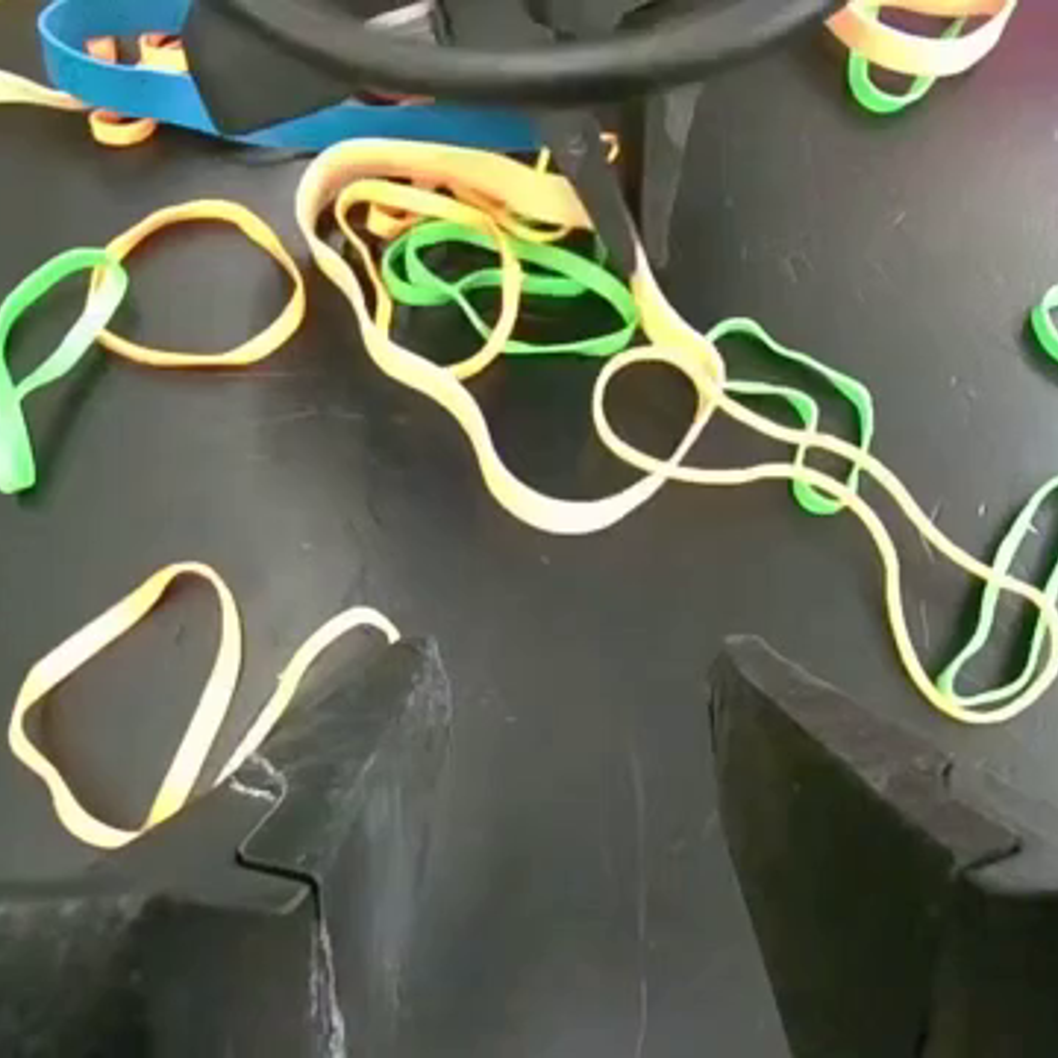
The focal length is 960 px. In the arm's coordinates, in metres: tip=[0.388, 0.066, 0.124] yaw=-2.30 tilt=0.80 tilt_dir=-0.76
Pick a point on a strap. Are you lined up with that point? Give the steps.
Strap: pixel (104, 630)
Going straight down, the gripper lands at: (529, 832)
Error right in the picture: about -0.104 m
Error up in the picture: about 0.045 m
Picture right, in the arm's axes = (cos(yaw), sin(yaw)) = (cos(-2.30), sin(-2.30)) = (-0.666, -0.746)
Picture up, in the arm's axes = (-sin(yaw), cos(yaw)) = (0.746, -0.666)
Move = error right * picture right + error up * picture up = -0.104 * (-0.666, -0.746) + 0.045 * (0.746, -0.666) = (0.103, 0.048) m
Target = tip + move = (0.388, 0.066) + (0.103, 0.048) = (0.491, 0.114) m
Length of the move = sqrt(0.103^2 + 0.048^2) = 0.114 m
Lined up (within 0.02 m)? 0.114 >= 0.02, so no
